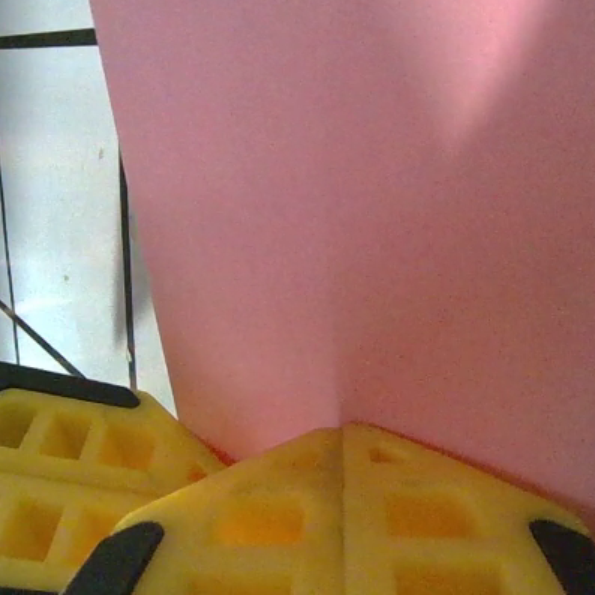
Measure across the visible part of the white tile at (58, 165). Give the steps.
Physical span ≈ 9.5 cm
Opposite edges: (50, 50), (74, 365)
Apparent span = √((74 − 50)² + (365 − 50)²) = 316 px
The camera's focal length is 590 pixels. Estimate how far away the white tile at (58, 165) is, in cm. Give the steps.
Distance = focal length × physical span / apparent span = 590 × 9.5 / 316 = 17.7 cm
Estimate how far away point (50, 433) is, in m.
0.114
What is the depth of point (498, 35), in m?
0.064
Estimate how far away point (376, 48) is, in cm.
7.6
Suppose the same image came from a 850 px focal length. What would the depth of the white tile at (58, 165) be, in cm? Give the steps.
Distance = focal length × physical span / apparent span = 850 × 9.5 / 316 = 25.6 cm
